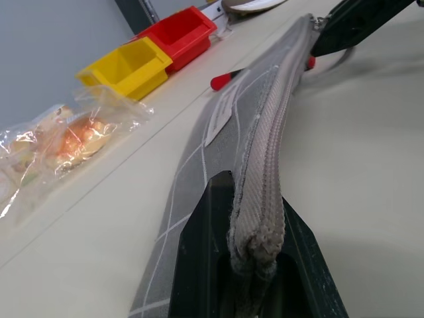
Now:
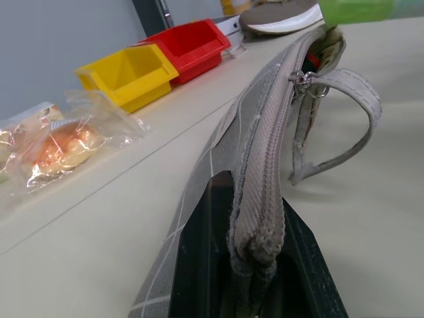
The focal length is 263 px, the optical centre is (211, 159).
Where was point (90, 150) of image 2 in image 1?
[104, 136]
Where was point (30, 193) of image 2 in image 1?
[59, 180]
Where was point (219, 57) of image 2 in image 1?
[208, 41]
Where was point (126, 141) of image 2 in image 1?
[135, 125]
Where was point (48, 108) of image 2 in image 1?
[59, 109]
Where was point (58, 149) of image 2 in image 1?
[77, 139]
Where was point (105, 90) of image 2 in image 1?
[108, 84]
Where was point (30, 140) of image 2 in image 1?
[50, 136]
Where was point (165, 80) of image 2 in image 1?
[161, 68]
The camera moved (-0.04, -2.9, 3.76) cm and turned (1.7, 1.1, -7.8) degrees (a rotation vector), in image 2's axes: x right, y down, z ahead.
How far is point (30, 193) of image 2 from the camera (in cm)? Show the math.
In image 1: (59, 180)
Lens distortion: small
With the camera's turn undone = (59, 180) rotated by (-1.7, -1.1, 7.8) degrees = (50, 167)
Shift in y = 167 - 193 = -26 px
Pixels from centre = 167 - 159 = 8 px
Depth = (focal length * move down - pixels from centre * move ahead) / shift = (263 * (-2.9) - 8 * 3.76) / (-26) = (-762.7 - 30.08) / (-26) = -792.78 / (-26) = 30.5 cm
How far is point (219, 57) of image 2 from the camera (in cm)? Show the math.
In image 1: (208, 41)
Lens distortion: small
With the camera's turn undone = (208, 41) rotated by (-1.7, -1.1, 7.8) degrees = (218, 51)
Shift in y = 51 - 57 = -6 px, too small to triangulate
Depth by eye ~ 48.9 cm
